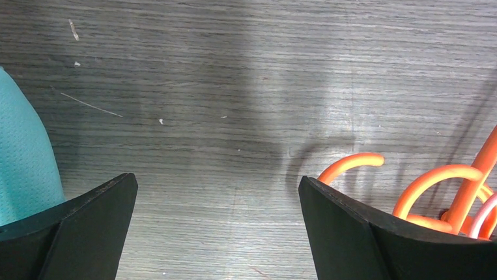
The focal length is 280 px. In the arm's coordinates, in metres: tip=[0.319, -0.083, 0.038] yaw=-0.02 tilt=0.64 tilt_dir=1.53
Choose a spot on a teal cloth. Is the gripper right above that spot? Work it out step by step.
Teal cloth: at (2, 184)
Going straight down, the gripper lands at: (215, 168)
Error right in the picture ≈ -0.079 m
Error up in the picture ≈ 0.014 m (measured parallel to the ground, though from here the point appears below the landing spot)
Picture right, in the arm's axes = (cos(yaw), sin(yaw)) = (cos(-0.02), sin(-0.02)) = (1.000, -0.020)
Picture up, in the arm's axes = (-sin(yaw), cos(yaw)) = (0.020, 1.000)
Move = error right × picture right + error up × picture up = -0.079 × (1.000, -0.020) + 0.014 × (0.020, 1.000) = (-0.079, 0.016) m
Target = tip + move = (0.319, -0.083) + (-0.079, 0.016) = (0.240, -0.067) m
Distance to move = √((-0.079)² + 0.016²) = 0.081 m
Lined up (within 0.02 m)? 0.081 ≥ 0.02, so no
